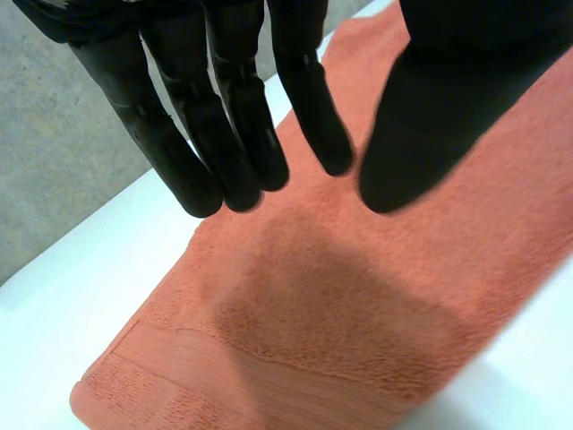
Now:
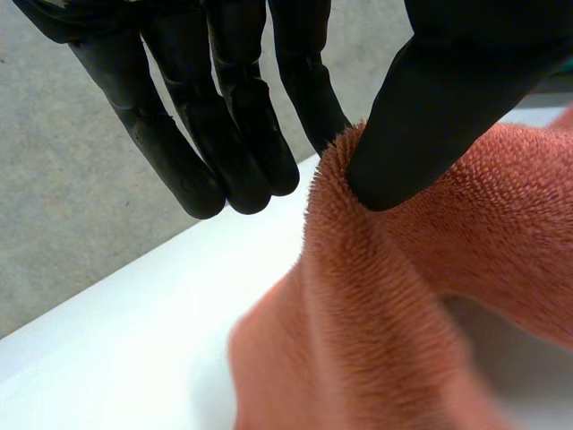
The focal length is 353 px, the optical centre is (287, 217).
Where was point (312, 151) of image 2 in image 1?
hidden
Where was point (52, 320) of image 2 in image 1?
[67, 242]
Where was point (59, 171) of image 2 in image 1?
[38, 79]
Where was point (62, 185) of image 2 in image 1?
[45, 97]
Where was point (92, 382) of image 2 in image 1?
[116, 281]
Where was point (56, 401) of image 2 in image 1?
[83, 304]
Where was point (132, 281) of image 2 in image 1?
[142, 193]
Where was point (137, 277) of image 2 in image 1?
[146, 188]
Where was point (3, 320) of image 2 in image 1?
[19, 249]
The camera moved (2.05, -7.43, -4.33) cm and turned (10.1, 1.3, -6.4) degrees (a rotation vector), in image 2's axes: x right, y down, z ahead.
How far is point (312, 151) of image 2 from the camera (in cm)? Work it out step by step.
Match in image 1: hidden, so can't triangulate
Estimated depth ≈ 80.0 cm
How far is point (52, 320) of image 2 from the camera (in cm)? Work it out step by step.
Match in image 1: (67, 242)
Lens distortion: small
Without the rotation = (67, 242) rotated by (-10.1, -1.3, 6.4) degrees = (46, 280)
Disparity in y = 280 − 320 = -40 px
Pixels from centre = 280 − 217 = 63 px
Depth = (focal length × move down − pixels from centre × move ahead) ÷ disparity = (353 × (-7.43) − 63 × (-4.33)) ÷ (-40) = (-2622.79 − (-272.79)) ÷ (-40) = -2350 ÷ (-40) = 58.8 cm
